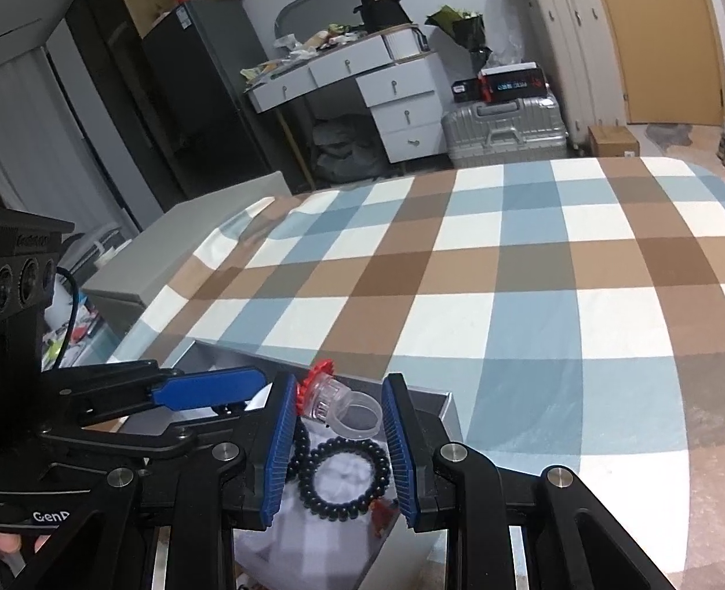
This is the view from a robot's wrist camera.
the point at x=271, y=518 depth value = 6.7 cm
the point at x=330, y=332 or the point at x=226, y=293 farther away = the point at x=226, y=293
more distant: the point at x=519, y=44 or the point at x=194, y=125 = the point at x=194, y=125
the point at x=384, y=337 vs the point at x=361, y=532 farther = the point at x=384, y=337
distance between the point at x=361, y=532 and the point at x=226, y=293 = 33.8 cm
